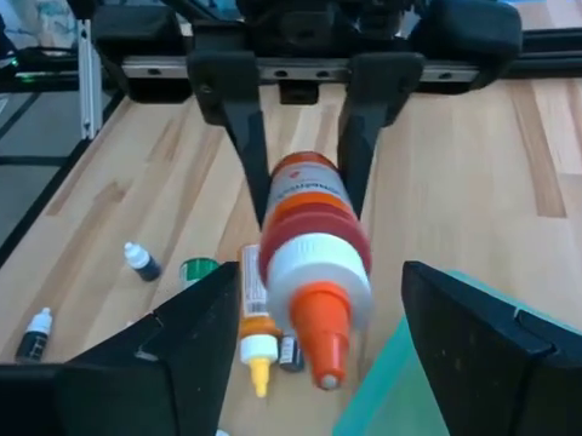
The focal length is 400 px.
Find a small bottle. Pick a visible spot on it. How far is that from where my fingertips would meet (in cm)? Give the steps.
Where the fingertips would meet: at (331, 285), depth: about 10.9 cm
Small bottle: at (142, 262), depth: about 35.5 cm
Forward = object depth - fingertip depth = 35.5 - 10.9 = 24.6 cm
Right of the fingertips: about -14.6 cm
Down from the fingertips: about 2.1 cm
Distance = sqrt(forward^2 + right^2 + down^2) = sqrt(24.6^2 + (-14.6)^2 + 2.1^2) = 28.7 cm
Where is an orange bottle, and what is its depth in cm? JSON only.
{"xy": [314, 246], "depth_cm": 10.9}
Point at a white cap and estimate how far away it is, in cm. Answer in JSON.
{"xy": [40, 325], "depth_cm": 34.6}
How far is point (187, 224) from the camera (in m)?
0.41
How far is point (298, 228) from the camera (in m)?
0.12
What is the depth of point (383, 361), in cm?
29.3
